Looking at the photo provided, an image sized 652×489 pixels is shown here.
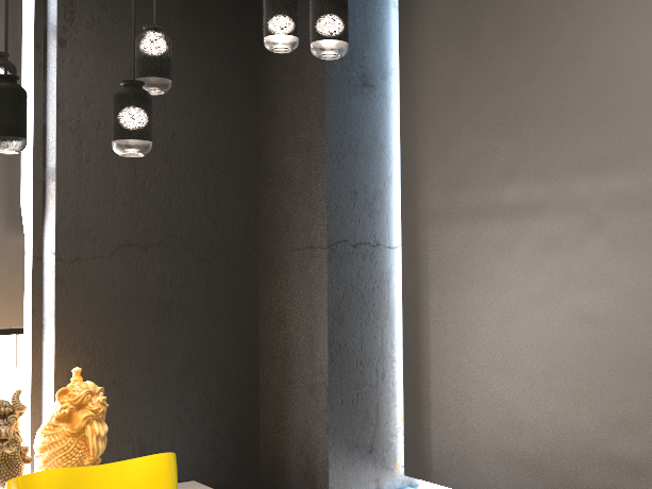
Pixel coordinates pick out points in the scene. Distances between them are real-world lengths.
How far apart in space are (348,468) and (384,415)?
323mm

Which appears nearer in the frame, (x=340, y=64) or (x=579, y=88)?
(x=579, y=88)

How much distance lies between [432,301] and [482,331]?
0.38 m

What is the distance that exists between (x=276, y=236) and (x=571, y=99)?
181cm

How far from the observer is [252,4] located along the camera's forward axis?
516cm

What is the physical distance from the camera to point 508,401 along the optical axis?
4113mm

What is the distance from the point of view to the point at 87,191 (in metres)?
4.63

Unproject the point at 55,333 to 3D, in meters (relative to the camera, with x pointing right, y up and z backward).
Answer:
(-1.29, -0.42, -4.53)

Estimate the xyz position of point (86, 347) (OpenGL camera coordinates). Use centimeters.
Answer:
(-116, -50, -461)

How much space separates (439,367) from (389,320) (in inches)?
15.4

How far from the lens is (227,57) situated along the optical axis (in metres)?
5.07

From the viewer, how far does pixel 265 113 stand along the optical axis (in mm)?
5096

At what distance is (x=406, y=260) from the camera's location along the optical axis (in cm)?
473

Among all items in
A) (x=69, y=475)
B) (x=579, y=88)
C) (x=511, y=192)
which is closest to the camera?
(x=69, y=475)

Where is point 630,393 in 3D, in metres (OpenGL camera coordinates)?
(1.16, -0.57, -3.56)

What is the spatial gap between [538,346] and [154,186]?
2098 mm

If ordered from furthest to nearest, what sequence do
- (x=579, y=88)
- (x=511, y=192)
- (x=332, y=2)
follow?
(x=511, y=192)
(x=579, y=88)
(x=332, y=2)

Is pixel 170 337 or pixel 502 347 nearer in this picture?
pixel 502 347

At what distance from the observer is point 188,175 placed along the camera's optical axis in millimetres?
4927

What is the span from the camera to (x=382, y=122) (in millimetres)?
4771

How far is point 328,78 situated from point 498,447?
6.30 feet

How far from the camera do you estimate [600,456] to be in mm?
3685

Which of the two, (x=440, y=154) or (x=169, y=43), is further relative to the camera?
(x=440, y=154)
